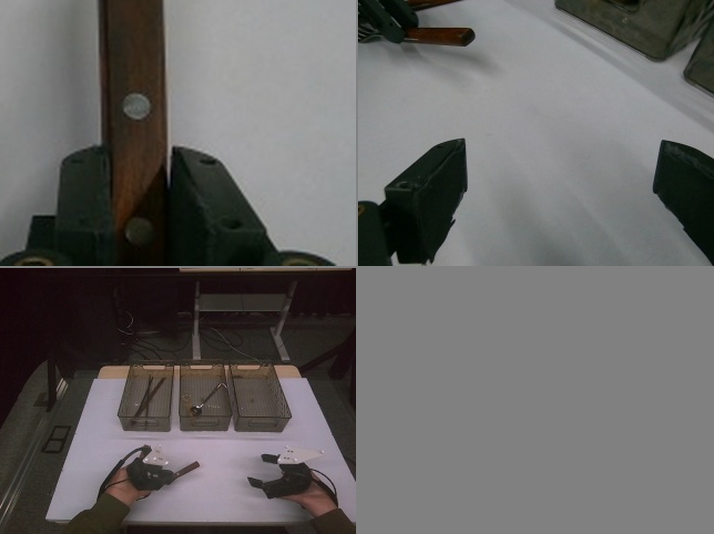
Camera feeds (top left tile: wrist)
(1) Which of the two, the riveted handle at x=129, y=21 or pixel x=97, y=143, is further from the camera?
Solution: Pixel x=97, y=143
(2) Estimate the real-world distance between pixel x=175, y=205 and the riveted handle at x=129, y=21. Round it.
Solution: 0.03 m
(3) Is pixel x=60, y=21 at a shallower depth than pixel x=207, y=187? Reply YES or NO.
Solution: NO
(4) quick check: pixel x=334, y=122 or pixel x=175, y=205 closer to cam?
Solution: Pixel x=175, y=205
(5) Find the depth of pixel x=267, y=30. Round it.
Solution: 0.16 m
(6) What is the Euclidean distance between pixel x=267, y=30 and pixel x=47, y=133? Round it.
Solution: 0.07 m
(7) Report the depth value at pixel x=47, y=133. Round it.
Solution: 0.13 m
